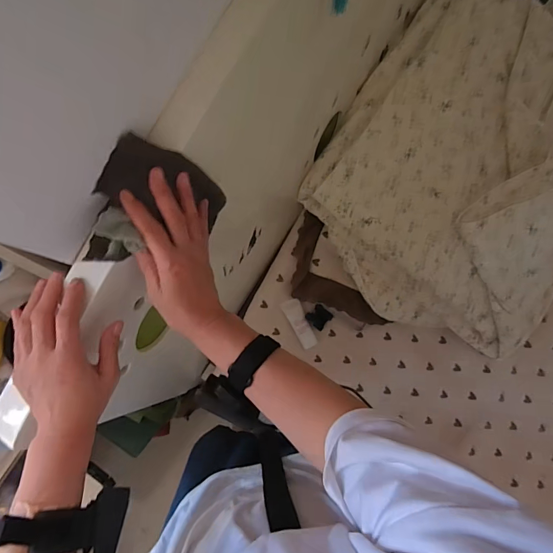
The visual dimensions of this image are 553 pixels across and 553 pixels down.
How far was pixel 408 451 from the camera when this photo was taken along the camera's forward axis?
0.288m

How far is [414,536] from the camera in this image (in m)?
0.235

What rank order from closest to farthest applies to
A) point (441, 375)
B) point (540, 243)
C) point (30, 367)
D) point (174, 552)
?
point (30, 367) < point (174, 552) < point (540, 243) < point (441, 375)

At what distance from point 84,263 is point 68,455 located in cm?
18.5

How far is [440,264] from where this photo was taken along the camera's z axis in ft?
2.267

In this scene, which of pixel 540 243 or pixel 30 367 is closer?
pixel 30 367

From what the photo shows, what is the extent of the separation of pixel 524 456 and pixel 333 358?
0.433 m

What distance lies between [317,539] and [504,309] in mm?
567

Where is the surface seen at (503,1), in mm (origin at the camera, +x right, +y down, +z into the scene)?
(408, -493, 722)

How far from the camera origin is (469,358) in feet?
2.589

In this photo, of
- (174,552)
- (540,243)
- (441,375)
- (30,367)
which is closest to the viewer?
(30,367)

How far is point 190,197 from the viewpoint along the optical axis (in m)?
0.399

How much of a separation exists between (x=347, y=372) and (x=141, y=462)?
0.577m

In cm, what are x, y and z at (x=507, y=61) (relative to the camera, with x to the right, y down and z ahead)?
(41.4, -38.4, 71.3)

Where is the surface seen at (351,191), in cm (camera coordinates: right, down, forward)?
(13.4, -14.9, 69.8)

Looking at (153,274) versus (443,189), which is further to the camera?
(443,189)

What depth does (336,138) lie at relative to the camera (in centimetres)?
74.2

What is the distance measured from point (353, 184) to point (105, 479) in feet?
2.250

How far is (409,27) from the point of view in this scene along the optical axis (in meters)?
0.769

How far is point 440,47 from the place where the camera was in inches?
27.87

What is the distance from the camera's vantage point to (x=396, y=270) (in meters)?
0.726

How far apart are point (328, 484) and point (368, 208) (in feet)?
1.603
